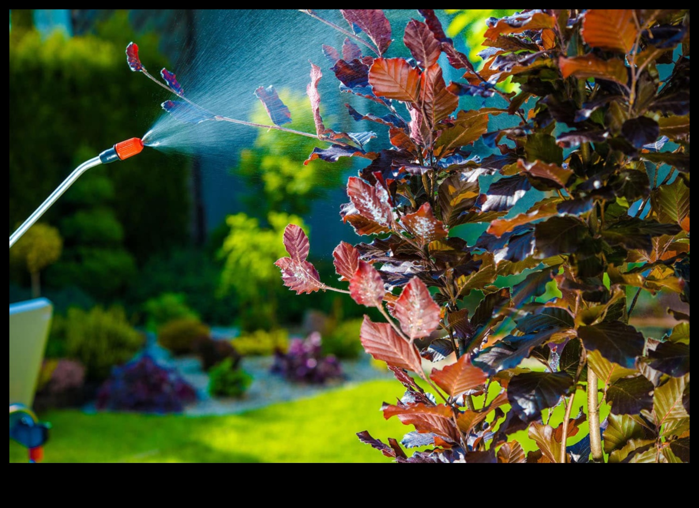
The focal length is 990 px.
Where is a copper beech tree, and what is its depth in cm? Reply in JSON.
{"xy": [555, 244], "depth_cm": 127.4}
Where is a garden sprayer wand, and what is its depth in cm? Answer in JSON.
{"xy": [77, 172], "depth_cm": 140.1}
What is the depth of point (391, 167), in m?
1.344
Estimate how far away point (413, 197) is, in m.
1.390
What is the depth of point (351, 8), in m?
1.347
